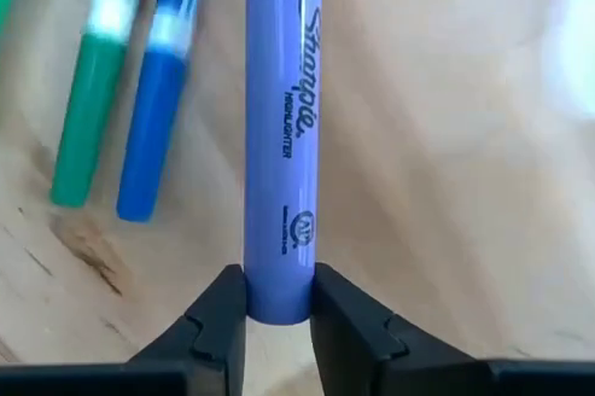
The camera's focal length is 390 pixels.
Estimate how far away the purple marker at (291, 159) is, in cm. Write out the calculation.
Actual span: about 1.7 cm
Endpoints: (245, 159), (317, 160)
Span in the image = sqrt((317 - 245)^2 + (160 - 159)^2) = 72 px
Depth = focal length * actual span / span in the image = 390 * 1.7 / 72 = 9.2 cm
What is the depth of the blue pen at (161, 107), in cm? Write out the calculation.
Actual span: about 1.2 cm
Endpoints: (134, 102), (177, 111)
Span in the image = sqrt((177 - 134)^2 + (111 - 102)^2) = 44 px
Depth = focal length * actual span / span in the image = 390 * 1.2 / 44 = 10.6 cm
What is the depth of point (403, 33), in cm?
11.5
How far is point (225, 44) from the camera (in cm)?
11.2
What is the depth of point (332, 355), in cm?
8.0
